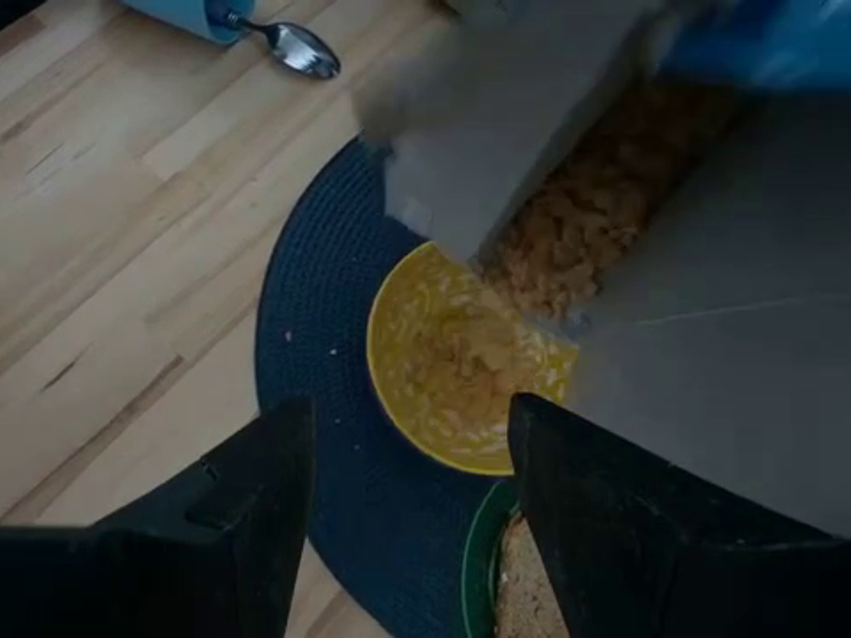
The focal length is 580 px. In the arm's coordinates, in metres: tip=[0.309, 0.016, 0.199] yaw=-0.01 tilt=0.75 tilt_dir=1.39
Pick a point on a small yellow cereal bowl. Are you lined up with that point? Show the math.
Small yellow cereal bowl: at (463, 365)
Going straight down, the gripper lands at: (328, 508)
Gap right in the picture ≈ 0.067 m
Gap up in the picture ≈ 0.070 m
Picture right, in the arm's axes = (cos(yaw), sin(yaw)) = (cos(-0.01), sin(-0.01)) = (1.000, -0.010)
Picture up, in the arm's axes = (-sin(yaw), cos(yaw)) = (0.010, 1.000)
Move = gap right × picture right + gap up × picture up = 0.067 × (1.000, -0.010) + 0.070 × (0.010, 1.000) = (0.068, 0.069) m
New position = tip + move = (0.309, 0.016) + (0.068, 0.069) = (0.377, 0.085) m
Distance to move = √(0.068² + 0.069²) = 0.097 m
Lined up (within 0.02 m)? 0.097 ≥ 0.02, so no
